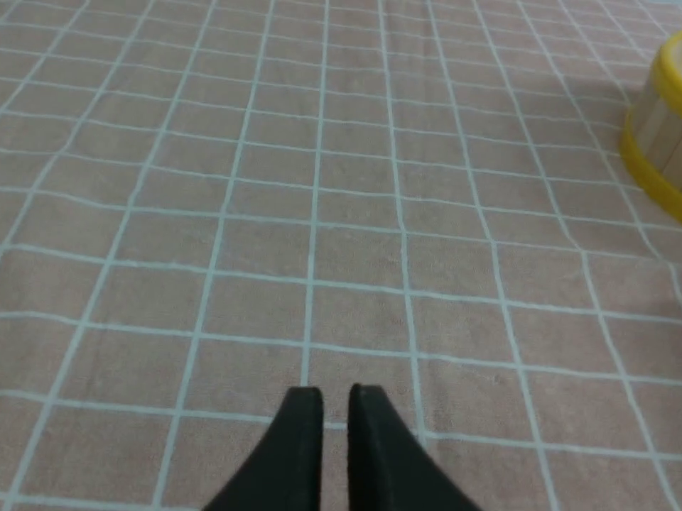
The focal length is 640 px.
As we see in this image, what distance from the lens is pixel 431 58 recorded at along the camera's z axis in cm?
51.9

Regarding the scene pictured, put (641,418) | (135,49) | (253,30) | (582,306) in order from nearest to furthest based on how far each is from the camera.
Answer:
(641,418) < (582,306) < (135,49) < (253,30)

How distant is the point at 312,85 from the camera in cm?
45.9

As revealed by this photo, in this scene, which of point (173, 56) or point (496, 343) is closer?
point (496, 343)

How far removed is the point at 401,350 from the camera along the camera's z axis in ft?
0.945

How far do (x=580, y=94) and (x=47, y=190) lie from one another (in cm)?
39.1

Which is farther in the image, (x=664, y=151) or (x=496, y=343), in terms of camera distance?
(x=664, y=151)

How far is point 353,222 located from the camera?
13.79 inches

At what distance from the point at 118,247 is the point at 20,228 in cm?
4.9

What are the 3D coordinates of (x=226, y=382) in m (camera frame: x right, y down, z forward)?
(-0.047, 0.052, 0.261)

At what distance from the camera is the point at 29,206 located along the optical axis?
320 millimetres

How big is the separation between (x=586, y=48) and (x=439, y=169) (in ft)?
0.878

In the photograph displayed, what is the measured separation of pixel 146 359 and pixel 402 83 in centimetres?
30.4

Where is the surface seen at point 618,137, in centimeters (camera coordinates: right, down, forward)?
(19.5, -8.3, 46.5)

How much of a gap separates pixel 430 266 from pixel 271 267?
0.082 meters

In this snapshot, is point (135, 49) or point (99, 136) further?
point (135, 49)

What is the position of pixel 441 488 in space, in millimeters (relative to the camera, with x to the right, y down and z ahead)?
(13, 30, 82)

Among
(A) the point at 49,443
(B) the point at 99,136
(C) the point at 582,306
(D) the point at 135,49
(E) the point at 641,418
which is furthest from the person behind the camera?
(D) the point at 135,49

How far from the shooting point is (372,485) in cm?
9.0

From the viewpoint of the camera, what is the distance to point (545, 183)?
407 millimetres

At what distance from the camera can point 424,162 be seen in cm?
40.5

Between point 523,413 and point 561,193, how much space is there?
17.5cm

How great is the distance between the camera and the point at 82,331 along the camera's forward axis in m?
0.268
